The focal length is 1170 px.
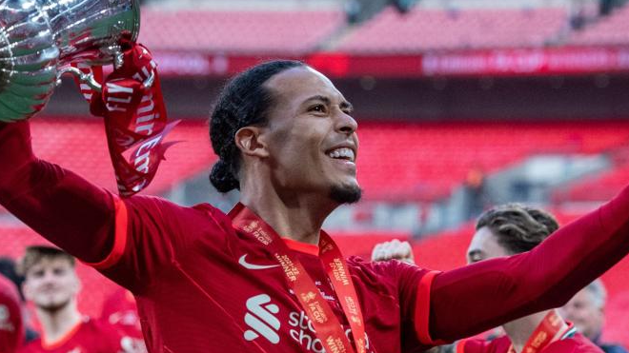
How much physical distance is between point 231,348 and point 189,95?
65.4ft

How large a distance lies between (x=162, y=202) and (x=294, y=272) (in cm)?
30

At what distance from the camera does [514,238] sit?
11.3 feet

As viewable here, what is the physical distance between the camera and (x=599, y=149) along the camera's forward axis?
20163mm

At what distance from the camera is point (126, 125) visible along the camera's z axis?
90.8 inches

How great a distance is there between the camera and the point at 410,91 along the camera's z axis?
21.8 meters

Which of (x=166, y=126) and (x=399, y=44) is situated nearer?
(x=166, y=126)

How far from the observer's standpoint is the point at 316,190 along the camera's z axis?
2.45 m

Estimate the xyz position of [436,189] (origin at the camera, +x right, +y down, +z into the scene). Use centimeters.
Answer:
(204, 22, 1964)

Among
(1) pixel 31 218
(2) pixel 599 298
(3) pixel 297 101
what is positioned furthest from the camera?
(2) pixel 599 298

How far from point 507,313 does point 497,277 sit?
8 centimetres

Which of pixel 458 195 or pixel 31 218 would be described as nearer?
pixel 31 218

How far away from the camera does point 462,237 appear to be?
18263 mm

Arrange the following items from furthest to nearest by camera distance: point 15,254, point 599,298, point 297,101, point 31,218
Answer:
point 15,254, point 599,298, point 297,101, point 31,218

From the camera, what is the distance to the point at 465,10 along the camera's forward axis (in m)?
22.4

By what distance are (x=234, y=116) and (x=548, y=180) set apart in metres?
17.3

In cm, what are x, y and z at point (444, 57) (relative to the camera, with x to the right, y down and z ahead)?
(225, -206, 2014)

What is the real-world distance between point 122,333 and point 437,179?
15718 millimetres

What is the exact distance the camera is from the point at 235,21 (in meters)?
22.6

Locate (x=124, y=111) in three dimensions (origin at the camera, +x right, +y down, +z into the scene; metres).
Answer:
(-0.38, -0.13, 2.31)

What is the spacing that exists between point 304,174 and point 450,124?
63.6ft

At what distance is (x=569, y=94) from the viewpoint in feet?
69.1

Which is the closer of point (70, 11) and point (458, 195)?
point (70, 11)
